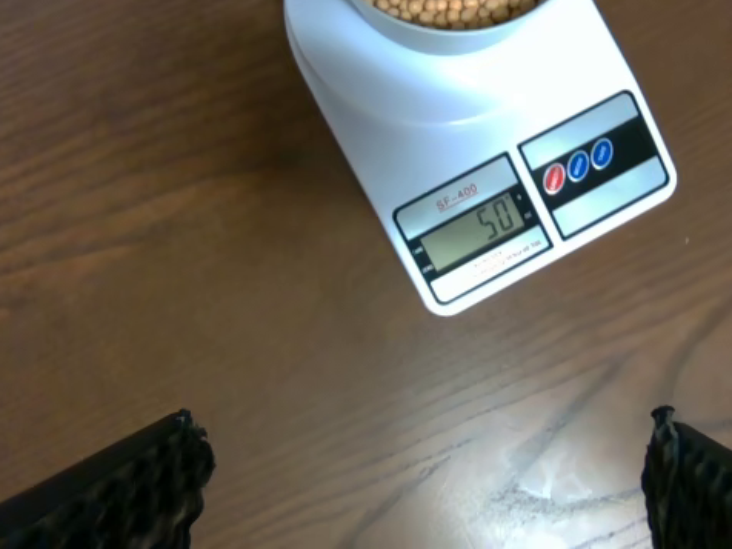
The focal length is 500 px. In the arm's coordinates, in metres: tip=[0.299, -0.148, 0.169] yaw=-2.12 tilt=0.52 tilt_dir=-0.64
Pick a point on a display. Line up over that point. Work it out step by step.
Display: pixel (485, 222)
Where the gripper would land: (412, 357)
Gap right in the image ≈ 0.036 m
Gap up in the image ≈ 0.071 m
Image right, in the arm's axes = (cos(yaw), sin(yaw)) = (cos(-2.12), sin(-2.12)) = (-0.522, -0.853)
Image up, in the arm's axes = (-sin(yaw), cos(yaw)) = (0.853, -0.522)
Move = gap right × image right + gap up × image up = 0.036 × (-0.522, -0.853) + 0.071 × (0.853, -0.522) = (0.042, -0.068) m
New position = tip + move = (0.299, -0.148) + (0.042, -0.068) = (0.341, -0.216) m
Length of the move = √(0.042² + (-0.068)²) = 0.080 m
Lined up to begin with (within 0.02 m)? 0.080 ≥ 0.02, so no
